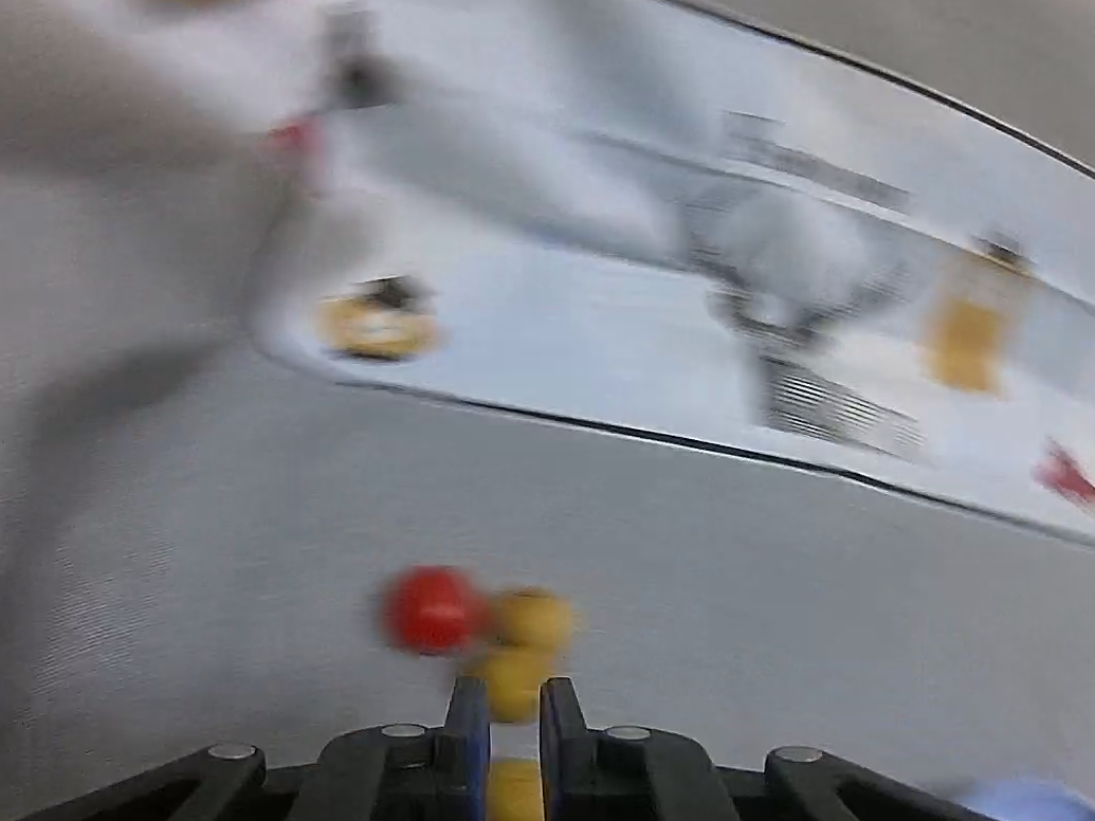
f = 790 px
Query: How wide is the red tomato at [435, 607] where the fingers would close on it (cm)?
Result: I'd put it at 3.4 cm.
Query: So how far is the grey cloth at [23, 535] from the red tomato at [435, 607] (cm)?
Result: 13.8 cm
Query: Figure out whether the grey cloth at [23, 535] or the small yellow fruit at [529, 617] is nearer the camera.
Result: The grey cloth, it seems.
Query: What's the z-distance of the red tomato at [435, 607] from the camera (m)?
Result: I'd say 0.267 m.
